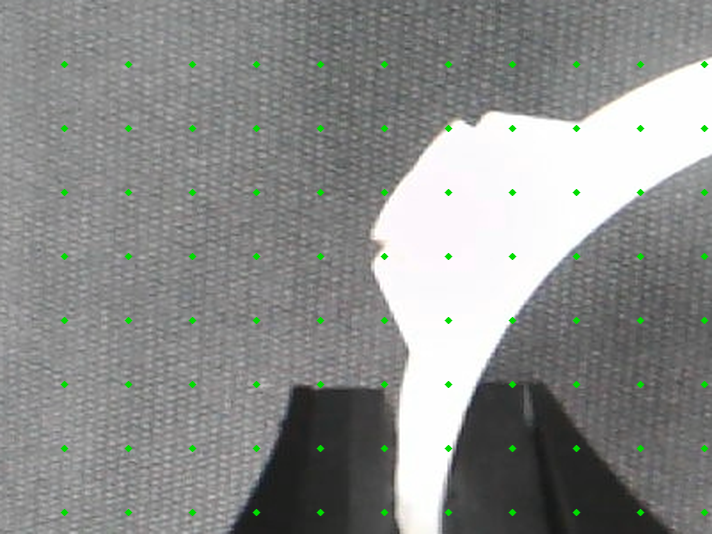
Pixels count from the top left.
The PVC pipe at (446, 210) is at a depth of 12.4 cm.
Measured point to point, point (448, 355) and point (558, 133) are 3.5 cm apart.
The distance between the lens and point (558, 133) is 11.8 cm.
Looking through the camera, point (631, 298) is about 17.9 cm away.
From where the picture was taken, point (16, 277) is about 19.9 cm away.
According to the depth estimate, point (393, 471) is 10.2 cm from the camera.
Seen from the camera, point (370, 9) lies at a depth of 17.8 cm.
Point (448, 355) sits 10.9 cm from the camera.
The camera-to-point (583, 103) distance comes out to 17.4 cm.
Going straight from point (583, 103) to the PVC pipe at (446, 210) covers 6.5 cm.
